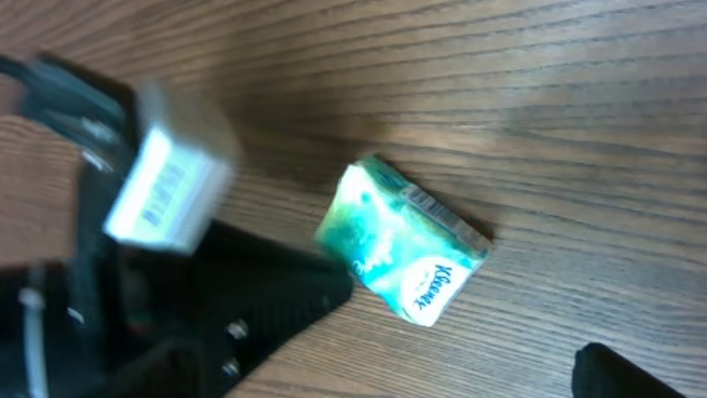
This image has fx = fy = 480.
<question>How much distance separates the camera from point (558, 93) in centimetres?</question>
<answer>The camera is separated from point (558, 93) by 19.2 cm.</answer>
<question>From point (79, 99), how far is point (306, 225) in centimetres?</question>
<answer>Point (79, 99) and point (306, 225) are 15.2 cm apart.</answer>
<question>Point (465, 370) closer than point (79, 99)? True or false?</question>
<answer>False.</answer>
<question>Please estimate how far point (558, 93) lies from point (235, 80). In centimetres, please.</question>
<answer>The distance separating point (558, 93) and point (235, 80) is roughly 17.8 cm.</answer>
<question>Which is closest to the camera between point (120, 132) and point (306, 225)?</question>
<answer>From the camera's viewpoint, the closer of point (120, 132) and point (306, 225) is point (120, 132).</answer>
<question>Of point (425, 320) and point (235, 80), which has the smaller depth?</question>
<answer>When point (425, 320) and point (235, 80) are compared by distance to the camera, the closer is point (425, 320).</answer>
